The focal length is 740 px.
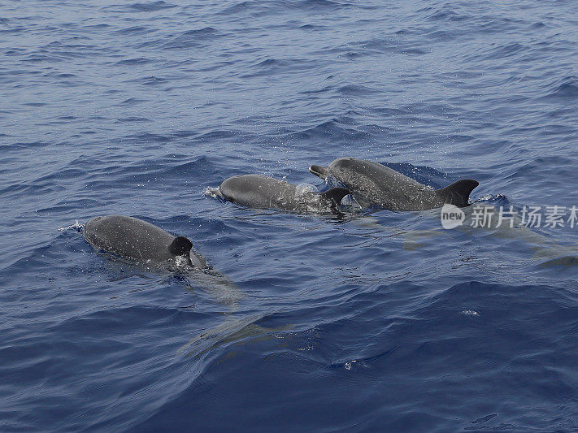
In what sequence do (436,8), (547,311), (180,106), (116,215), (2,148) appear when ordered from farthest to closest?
(436,8) > (180,106) > (2,148) > (116,215) > (547,311)

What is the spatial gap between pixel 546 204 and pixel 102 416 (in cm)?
848

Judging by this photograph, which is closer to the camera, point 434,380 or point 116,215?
point 434,380

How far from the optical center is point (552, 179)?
1381cm

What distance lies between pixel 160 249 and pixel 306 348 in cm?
379

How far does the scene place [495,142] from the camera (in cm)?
1649

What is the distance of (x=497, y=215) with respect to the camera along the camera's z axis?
11985 millimetres

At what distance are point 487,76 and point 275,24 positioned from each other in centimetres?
1296

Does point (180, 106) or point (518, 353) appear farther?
point (180, 106)

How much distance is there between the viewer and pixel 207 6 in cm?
3754

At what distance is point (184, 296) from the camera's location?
991cm

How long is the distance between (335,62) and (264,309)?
57.6 ft

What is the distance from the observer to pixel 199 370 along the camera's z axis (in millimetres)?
7790

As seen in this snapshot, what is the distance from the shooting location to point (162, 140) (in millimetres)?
18170

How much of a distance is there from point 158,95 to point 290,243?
1219 cm

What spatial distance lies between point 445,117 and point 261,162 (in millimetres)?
5280

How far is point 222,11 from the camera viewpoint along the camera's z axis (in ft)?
116

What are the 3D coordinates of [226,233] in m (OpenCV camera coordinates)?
(-1.04, 0.28, 12.27)

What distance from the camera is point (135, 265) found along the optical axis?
11.0 meters

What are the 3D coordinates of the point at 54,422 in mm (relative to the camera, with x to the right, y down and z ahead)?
(-2265, 1997, 7186)

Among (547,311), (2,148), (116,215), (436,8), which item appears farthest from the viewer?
(436,8)

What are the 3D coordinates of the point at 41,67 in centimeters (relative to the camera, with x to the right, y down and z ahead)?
(-883, -531, 2654)

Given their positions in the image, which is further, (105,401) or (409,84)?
(409,84)
